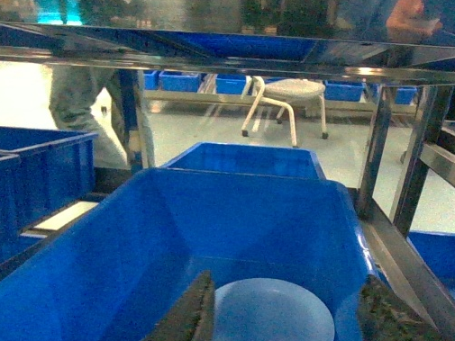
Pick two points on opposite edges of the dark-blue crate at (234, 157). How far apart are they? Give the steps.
Actual span ≈ 32.9 cm
Opposite edges: (181, 154), (319, 164)
Apparent span = √((319 − 181)² + (164 − 154)²) = 138 px
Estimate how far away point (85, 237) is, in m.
0.409
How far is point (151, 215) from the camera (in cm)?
59.9
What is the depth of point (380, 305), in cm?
8.4
